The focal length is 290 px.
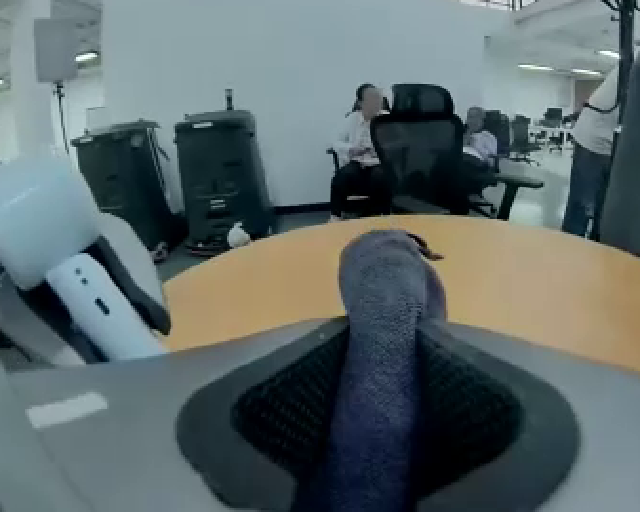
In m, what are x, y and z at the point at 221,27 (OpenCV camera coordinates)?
(-0.893, -1.739, 1.853)

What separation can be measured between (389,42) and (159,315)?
8.957ft

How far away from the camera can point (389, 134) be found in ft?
3.402

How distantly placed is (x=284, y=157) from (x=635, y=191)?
2.343 meters

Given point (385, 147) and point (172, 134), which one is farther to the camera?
point (172, 134)

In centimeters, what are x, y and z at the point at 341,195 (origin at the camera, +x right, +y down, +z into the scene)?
(14.1, -40.8, 192.4)

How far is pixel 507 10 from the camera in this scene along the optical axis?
254.1 cm

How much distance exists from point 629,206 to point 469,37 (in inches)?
104.25

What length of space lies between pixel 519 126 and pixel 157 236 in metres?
5.410

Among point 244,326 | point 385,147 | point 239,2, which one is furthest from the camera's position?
point 239,2

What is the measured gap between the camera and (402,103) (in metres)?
1.006

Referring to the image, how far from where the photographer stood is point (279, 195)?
252.0 centimetres

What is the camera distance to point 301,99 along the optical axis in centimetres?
218.8

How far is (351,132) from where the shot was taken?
1923 mm

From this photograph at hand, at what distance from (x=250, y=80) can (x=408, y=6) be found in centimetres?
159.0

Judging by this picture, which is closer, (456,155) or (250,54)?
(456,155)

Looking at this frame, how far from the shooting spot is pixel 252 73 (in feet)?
6.700

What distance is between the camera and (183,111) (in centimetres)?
211.0

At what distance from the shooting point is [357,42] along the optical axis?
79.00 inches

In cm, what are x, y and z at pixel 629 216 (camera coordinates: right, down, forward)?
(71.1, -4.6, 43.2)

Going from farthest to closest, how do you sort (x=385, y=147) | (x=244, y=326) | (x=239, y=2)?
(x=239, y=2)
(x=385, y=147)
(x=244, y=326)

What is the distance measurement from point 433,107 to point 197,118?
4.883 feet

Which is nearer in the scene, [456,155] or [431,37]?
[456,155]
